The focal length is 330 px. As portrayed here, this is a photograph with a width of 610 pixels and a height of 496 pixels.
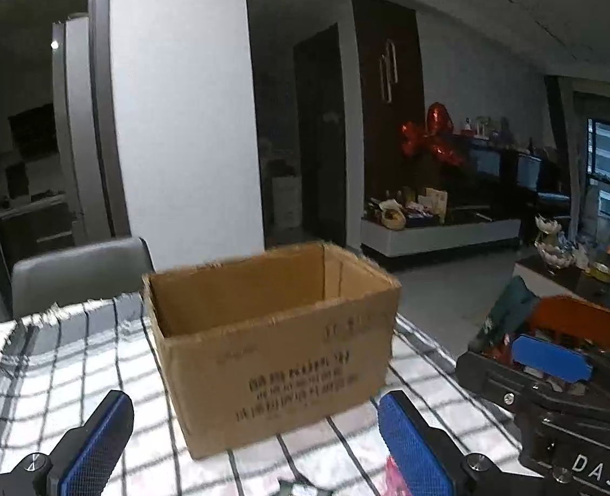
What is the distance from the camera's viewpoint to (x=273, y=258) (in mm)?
407

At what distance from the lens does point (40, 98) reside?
2342mm

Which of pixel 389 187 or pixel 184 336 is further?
pixel 389 187

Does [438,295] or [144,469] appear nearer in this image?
[144,469]

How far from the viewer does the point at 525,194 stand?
3178mm

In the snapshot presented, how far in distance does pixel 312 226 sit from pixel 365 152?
127.8cm

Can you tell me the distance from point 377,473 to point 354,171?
8.689 feet

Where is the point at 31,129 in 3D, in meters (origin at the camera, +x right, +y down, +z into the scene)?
(-2.696, -1.388, 2.428)

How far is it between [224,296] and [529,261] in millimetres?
2092

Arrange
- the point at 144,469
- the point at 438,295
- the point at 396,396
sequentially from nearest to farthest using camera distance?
the point at 396,396
the point at 144,469
the point at 438,295

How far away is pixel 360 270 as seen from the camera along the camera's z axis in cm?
38.3

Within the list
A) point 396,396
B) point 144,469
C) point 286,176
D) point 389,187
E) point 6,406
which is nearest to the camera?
point 396,396

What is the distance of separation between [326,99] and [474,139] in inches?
57.61

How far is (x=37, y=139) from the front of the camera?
2.506 metres

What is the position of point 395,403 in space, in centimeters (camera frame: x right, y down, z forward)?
(3.2, 5.0, 10.0)

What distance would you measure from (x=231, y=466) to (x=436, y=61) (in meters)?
3.327

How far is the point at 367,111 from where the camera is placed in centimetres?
244.5

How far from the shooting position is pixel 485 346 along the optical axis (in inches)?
21.37

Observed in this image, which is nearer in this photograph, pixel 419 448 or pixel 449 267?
pixel 419 448

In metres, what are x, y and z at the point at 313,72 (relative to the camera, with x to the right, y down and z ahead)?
(0.140, -1.766, 3.031)

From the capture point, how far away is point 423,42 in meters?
2.487

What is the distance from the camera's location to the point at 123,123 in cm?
115.9

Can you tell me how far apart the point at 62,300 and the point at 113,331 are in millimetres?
233
